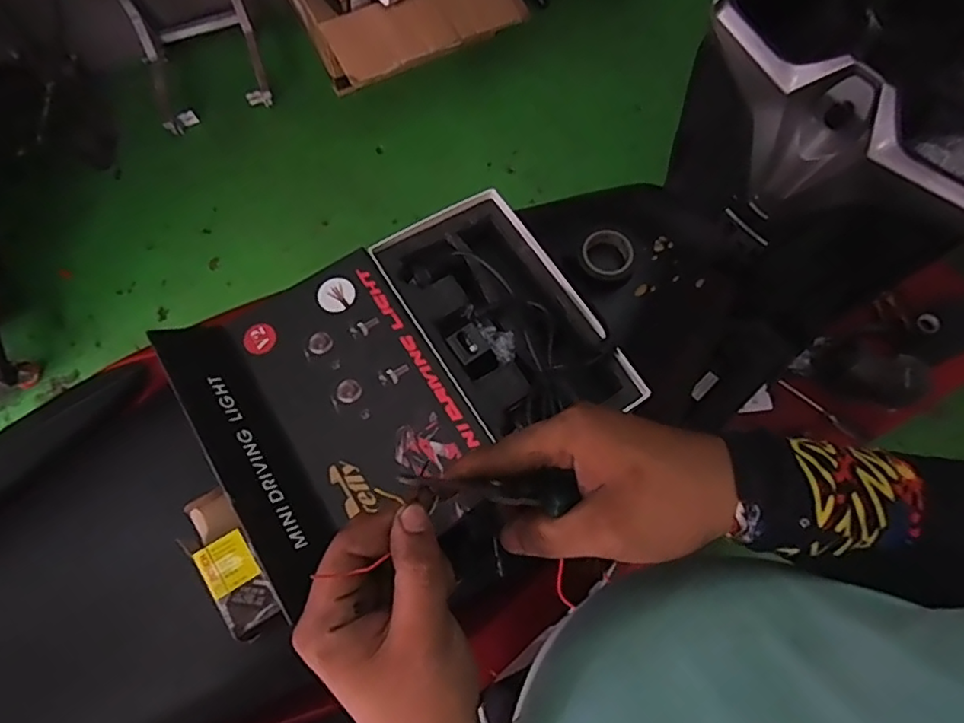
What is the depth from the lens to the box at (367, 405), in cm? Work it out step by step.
Edges: (207, 535), (584, 302)
Physical size parallel to the image plane ≈ 32.8 cm
Size in the image = √((584 - 207)² + (535 - 302)²) = 443 px
Focal length ≈ 610 px
Depth = focal length × physical size / size in the image = 610 × 32.8 / 443 = 45.2 cm
